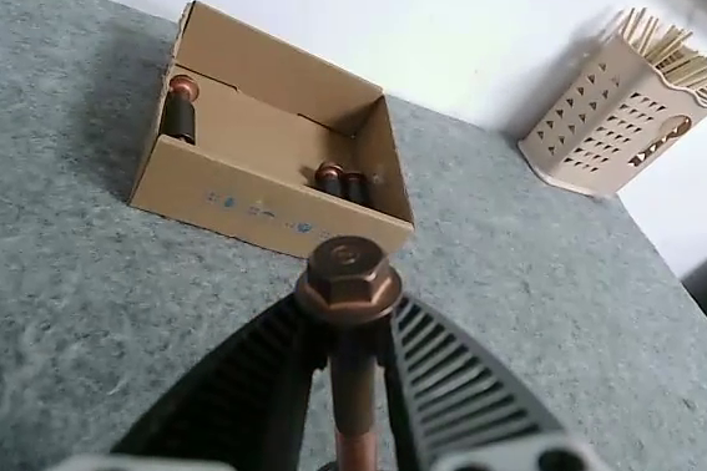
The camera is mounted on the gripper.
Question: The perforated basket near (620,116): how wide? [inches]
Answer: 5.9 in

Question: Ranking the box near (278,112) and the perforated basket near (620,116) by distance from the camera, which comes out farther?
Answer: the perforated basket

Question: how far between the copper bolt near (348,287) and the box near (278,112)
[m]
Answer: 0.330 m

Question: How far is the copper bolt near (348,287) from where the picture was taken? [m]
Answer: 0.111 m

